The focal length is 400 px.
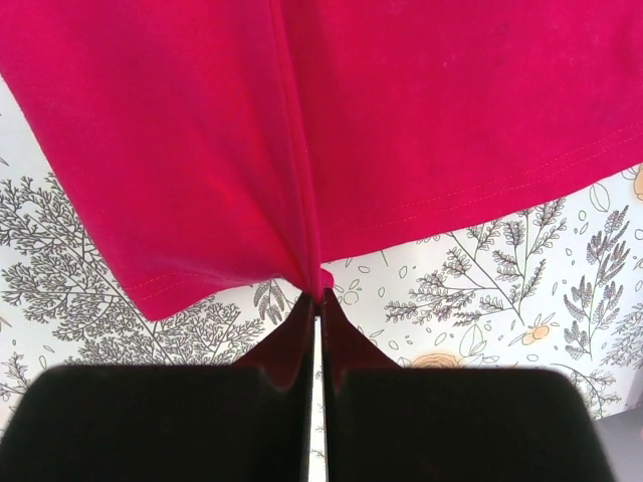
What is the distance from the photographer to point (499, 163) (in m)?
0.17

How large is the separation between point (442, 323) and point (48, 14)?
0.707ft

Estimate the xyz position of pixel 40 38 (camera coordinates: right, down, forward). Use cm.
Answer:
(-9.0, -6.6, 12.5)

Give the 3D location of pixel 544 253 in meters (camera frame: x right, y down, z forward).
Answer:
(0.116, 0.004, 0.205)

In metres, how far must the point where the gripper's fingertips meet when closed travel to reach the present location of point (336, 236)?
0.04

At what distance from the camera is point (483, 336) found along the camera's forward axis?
23.1 centimetres

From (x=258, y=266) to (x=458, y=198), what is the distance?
0.312ft

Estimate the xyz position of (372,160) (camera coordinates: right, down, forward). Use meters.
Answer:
(0.021, -0.036, 0.165)

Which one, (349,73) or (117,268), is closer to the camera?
(349,73)

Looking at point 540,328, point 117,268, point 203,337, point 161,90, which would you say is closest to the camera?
point 161,90

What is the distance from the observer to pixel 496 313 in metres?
0.22

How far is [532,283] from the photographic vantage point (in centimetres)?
21.5

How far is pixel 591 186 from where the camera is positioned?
18.8 cm

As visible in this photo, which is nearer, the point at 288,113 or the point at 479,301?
the point at 288,113

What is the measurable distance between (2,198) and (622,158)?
26.4 cm

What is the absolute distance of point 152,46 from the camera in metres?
0.13

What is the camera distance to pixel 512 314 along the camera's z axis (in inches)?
8.87

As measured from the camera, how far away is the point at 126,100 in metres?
0.14

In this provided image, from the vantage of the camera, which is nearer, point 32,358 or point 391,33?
point 391,33

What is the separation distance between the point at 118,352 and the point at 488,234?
193 millimetres

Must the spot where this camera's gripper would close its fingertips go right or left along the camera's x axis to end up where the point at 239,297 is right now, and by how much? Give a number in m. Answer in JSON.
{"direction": "left", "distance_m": 0.038}

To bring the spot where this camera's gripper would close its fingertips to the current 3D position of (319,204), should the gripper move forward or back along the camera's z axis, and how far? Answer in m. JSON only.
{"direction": "forward", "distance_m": 0.023}

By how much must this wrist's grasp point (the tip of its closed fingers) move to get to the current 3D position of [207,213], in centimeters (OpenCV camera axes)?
(-4.6, -3.2, 1.4)

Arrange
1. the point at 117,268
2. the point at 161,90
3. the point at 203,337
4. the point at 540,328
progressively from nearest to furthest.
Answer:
the point at 161,90 → the point at 117,268 → the point at 203,337 → the point at 540,328

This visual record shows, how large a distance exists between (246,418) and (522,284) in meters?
0.21

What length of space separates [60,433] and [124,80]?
0.14 meters

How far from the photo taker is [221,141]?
0.498 ft
